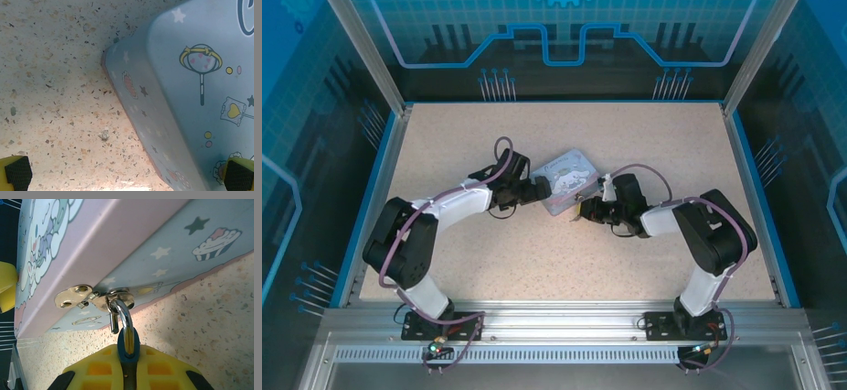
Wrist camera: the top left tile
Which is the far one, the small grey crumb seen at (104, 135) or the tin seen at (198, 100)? The small grey crumb.
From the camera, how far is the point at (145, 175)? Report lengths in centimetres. 16.3 centimetres.
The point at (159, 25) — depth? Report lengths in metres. 0.074 metres.
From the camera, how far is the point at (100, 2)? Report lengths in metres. 0.140 metres.
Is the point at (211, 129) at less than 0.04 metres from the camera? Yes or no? No.
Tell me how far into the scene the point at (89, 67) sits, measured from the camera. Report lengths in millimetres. 140 millimetres.
